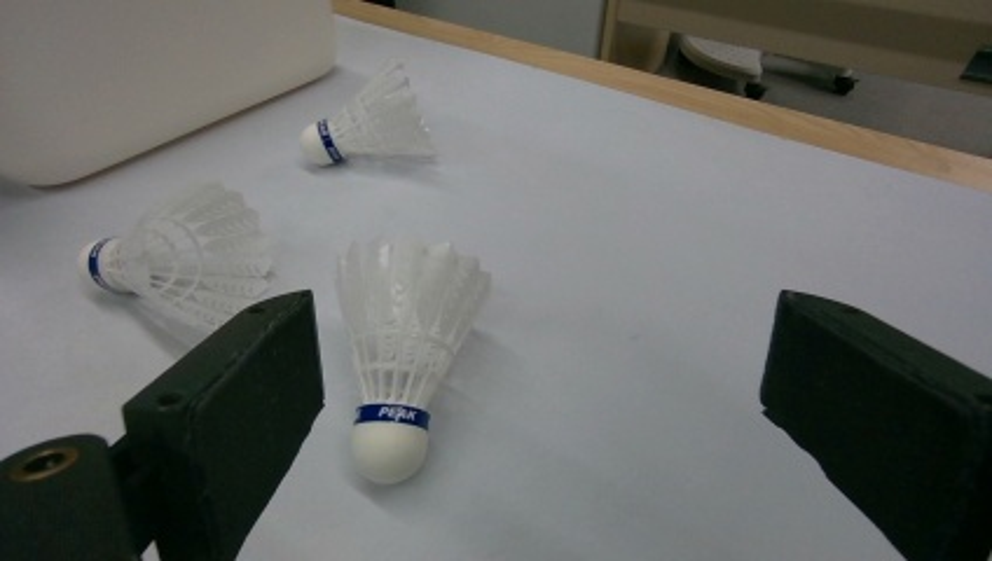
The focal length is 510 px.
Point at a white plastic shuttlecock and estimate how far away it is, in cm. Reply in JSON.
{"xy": [410, 286], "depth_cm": 17.7}
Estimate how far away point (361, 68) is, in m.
0.426
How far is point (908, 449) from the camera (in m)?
0.068
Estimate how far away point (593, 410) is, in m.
0.195
